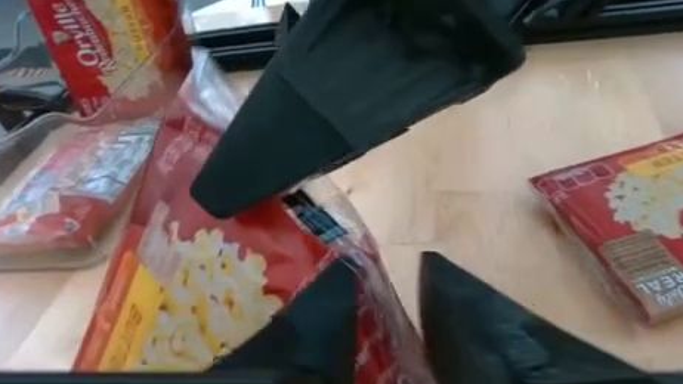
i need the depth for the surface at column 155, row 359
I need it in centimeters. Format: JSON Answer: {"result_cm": 12.5}
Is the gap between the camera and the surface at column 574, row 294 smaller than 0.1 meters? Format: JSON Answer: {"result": false}
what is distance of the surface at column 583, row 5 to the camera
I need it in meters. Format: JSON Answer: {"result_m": 0.392}
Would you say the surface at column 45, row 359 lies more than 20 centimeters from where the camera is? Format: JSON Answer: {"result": true}
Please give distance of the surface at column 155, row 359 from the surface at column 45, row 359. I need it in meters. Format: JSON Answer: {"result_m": 0.193}
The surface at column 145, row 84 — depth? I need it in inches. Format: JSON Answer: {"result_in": 15.9}
